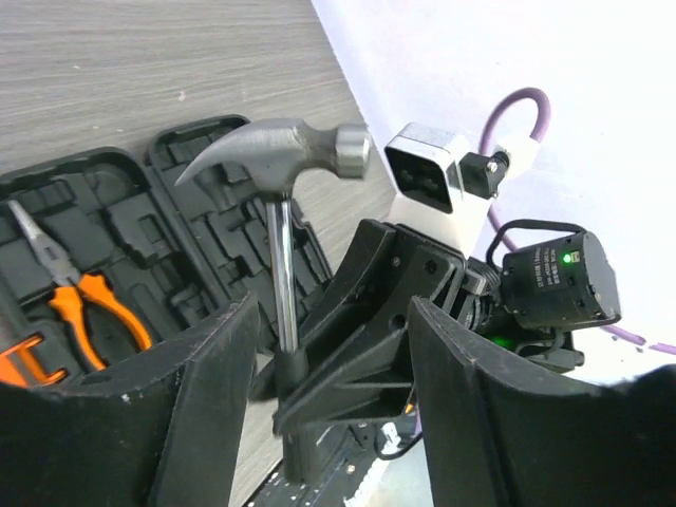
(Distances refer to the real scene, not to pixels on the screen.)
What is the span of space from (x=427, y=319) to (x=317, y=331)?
0.118 meters

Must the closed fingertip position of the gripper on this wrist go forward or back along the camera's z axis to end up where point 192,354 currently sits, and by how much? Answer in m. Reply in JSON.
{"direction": "back", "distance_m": 0.060}

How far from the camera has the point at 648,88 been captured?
1.718 feet

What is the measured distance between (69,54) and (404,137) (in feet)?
1.108

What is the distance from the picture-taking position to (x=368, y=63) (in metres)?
0.710

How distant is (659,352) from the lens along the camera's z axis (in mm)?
346

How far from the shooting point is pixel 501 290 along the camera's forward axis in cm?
27.9

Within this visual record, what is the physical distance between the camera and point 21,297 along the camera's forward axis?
0.941ft

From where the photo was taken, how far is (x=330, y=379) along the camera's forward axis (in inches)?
8.02

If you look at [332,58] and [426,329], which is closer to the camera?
[426,329]

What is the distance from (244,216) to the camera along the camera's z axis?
1.528ft

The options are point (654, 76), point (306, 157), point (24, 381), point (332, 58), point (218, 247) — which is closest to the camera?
point (306, 157)

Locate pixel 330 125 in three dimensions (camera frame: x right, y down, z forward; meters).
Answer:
(-0.013, -0.200, 0.638)

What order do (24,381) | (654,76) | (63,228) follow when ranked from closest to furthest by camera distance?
(24,381) → (63,228) → (654,76)

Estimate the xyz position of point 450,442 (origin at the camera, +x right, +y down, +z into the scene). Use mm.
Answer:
(25, 42, 94)

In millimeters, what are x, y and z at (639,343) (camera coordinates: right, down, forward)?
(253, 74, 345)

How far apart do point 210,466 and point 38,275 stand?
0.918 feet

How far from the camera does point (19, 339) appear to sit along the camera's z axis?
299 millimetres

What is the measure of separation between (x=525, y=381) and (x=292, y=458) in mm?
176

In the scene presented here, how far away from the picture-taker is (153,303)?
37.3cm

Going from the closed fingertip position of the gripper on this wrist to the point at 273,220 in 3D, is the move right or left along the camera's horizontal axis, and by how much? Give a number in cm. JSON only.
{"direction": "left", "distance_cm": 2.3}

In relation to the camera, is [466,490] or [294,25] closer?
[466,490]

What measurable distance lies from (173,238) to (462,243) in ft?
0.866

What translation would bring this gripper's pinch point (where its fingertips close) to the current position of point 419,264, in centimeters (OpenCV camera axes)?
(4.5, -1.2, 7.0)

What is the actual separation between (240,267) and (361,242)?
23.0 centimetres

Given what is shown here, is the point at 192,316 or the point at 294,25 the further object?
the point at 294,25

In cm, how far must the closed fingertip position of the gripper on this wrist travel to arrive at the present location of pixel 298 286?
34.5
